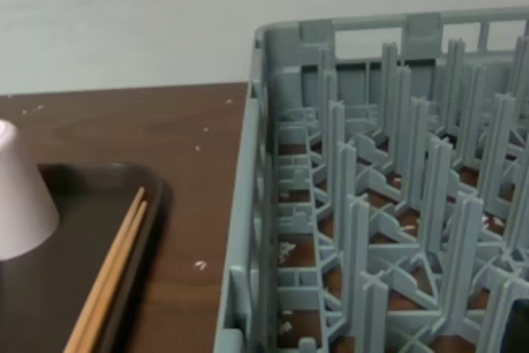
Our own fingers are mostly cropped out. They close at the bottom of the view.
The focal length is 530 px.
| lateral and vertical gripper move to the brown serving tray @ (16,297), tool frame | left by 14.5 cm; down by 15.4 cm |
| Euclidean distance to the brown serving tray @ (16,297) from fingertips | 29.1 cm |
